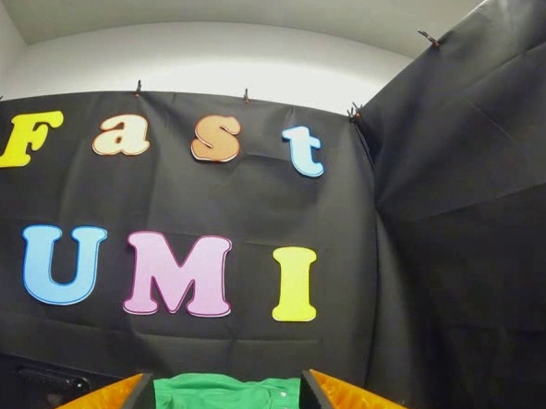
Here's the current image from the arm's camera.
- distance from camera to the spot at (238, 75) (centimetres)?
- about 160.2 centimetres
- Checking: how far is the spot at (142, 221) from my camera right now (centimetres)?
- about 95.9 centimetres
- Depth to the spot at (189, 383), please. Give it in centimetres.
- about 35.6 centimetres
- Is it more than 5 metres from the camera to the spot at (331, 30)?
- nope
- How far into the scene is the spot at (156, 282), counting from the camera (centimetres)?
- about 87.3 centimetres
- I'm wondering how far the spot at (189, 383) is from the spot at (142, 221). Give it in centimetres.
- about 72.6 centimetres
